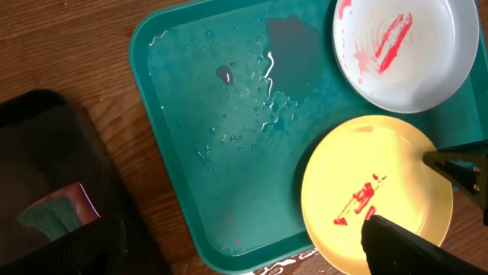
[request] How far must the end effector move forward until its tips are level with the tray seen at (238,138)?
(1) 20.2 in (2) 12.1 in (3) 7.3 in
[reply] 3
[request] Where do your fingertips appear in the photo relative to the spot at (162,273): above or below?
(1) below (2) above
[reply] 2
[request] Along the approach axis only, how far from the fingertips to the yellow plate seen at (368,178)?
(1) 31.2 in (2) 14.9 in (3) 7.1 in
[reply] 3
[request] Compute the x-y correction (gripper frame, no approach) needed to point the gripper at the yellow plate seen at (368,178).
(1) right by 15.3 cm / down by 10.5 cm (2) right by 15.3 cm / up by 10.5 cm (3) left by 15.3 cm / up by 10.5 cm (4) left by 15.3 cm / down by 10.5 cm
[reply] 1
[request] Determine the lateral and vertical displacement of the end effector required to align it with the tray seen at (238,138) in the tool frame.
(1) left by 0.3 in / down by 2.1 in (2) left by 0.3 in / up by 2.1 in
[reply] 1
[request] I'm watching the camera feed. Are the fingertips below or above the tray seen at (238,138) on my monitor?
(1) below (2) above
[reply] 1
